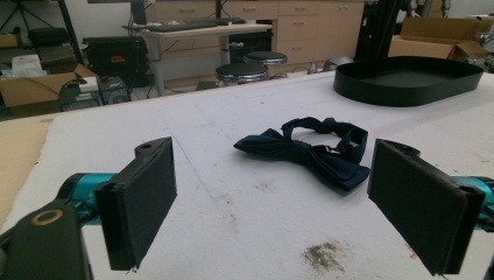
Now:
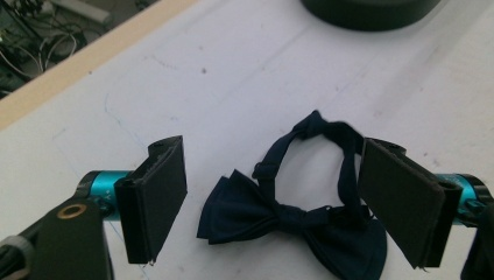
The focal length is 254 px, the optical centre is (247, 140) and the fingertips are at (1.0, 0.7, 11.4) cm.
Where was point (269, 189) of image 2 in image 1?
[287, 131]
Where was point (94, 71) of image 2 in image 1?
[194, 93]
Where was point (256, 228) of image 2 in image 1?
[274, 144]
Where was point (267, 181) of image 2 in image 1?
[287, 128]
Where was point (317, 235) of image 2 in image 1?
[317, 153]
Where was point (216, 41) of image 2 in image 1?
[274, 95]
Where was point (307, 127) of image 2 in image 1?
[321, 123]
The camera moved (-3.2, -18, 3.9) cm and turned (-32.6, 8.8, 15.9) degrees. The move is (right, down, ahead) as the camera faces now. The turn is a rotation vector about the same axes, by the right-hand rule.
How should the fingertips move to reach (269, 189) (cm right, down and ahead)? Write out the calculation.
In image 1: (287, 131)
Lens distortion: small
Without the rotation = (287, 131) rotated by (32.6, -8.8, -15.9) degrees = (223, -40)
Parallax in y = -40 − 189 = -229 px
Pixels from centre = -40 − 140 = -180 px
Depth = (focal length × move down − pixels from centre × move ahead) ÷ parallax = (254 × (-18) − (-180) × 3.9) ÷ (-229) = (-4572 − (-702)) ÷ (-229) = -3870 ÷ (-229) = 16.9 cm
Right of the camera = (x − centre x) × depth ÷ focal length = (269 − 247) × 16.9 ÷ 254 = 1.5 cm
Down from the camera = (y − centre y) × depth ÷ focal length = (189 − 140) × 16.9 ÷ 254 = 3.3 cm
Offset = (right, down, depth) − fingertips = (1.5, 3.3, 16.9) − (1.0, 0.7, 11.4) = (0.5, 2.6, 5.5) cm
Between the fingers? no
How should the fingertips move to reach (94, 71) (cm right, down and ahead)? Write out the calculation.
In image 1: (194, 93)
Lens distortion: small
Without the rotation = (194, 93) rotated by (32.6, -8.8, -15.9) degrees = (85, -71)
Parallax in y = -71 − 71 = -142 px
Pixels from centre = -71 − 140 = -211 px
Depth = (focal length × move down − pixels from centre × move ahead) ÷ parallax = (254 × (-18) − (-211) × 3.9) ÷ (-142) = (-4572 − (-822.9)) ÷ (-142) = -3749.1 ÷ (-142) = 26.4 cm
Right of the camera = (x − centre x) × depth ÷ focal length = (94 − 247) × 26.4 ÷ 254 = -15.9 cm
Down from the camera = (y − centre y) × depth ÷ focal length = (71 − 140) × 26.4 ÷ 254 = -7.2 cm
Offset = (right, down, depth) − fingertips = (-15.9, -7.2, 26.4) − (1.0, 0.7, 11.4) = (-16.9, -7.9, 15.0) cm
Between the fingers? no
